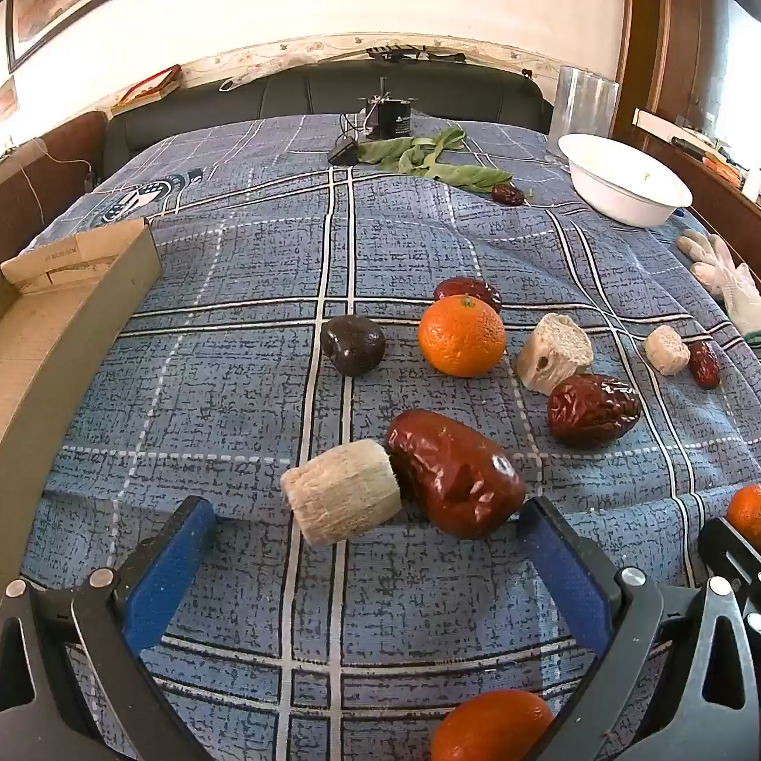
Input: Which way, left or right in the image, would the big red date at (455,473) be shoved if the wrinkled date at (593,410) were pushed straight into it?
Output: Left.
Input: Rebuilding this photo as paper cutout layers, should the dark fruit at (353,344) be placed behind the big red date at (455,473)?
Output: Yes.
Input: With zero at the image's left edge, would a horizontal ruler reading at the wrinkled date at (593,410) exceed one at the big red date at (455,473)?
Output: Yes.
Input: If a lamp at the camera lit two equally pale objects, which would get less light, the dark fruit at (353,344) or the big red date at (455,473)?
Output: The dark fruit.
